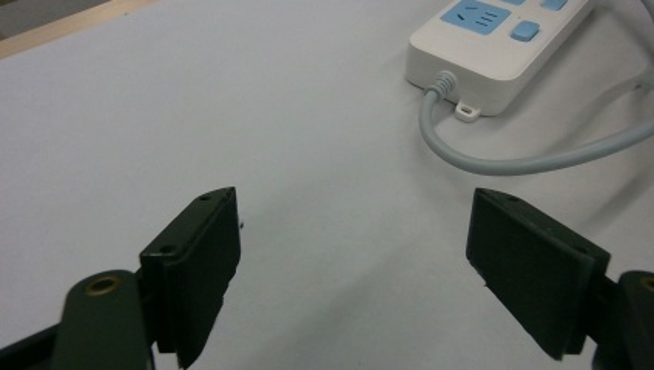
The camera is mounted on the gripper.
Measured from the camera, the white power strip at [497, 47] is 19.7cm away.
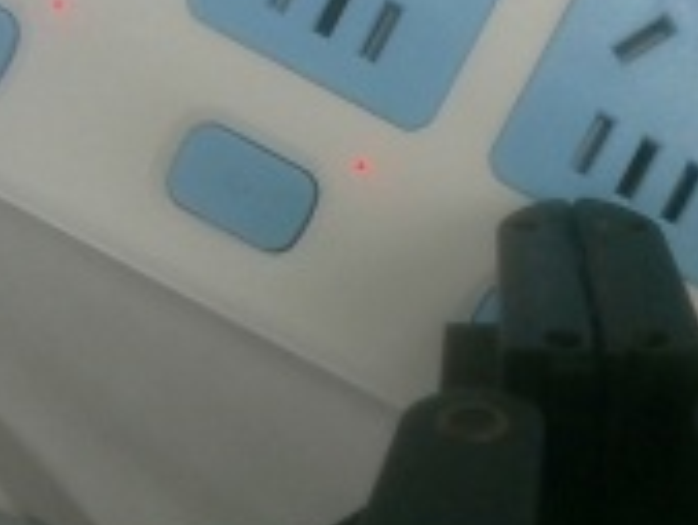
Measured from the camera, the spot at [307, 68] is 11.1cm away.
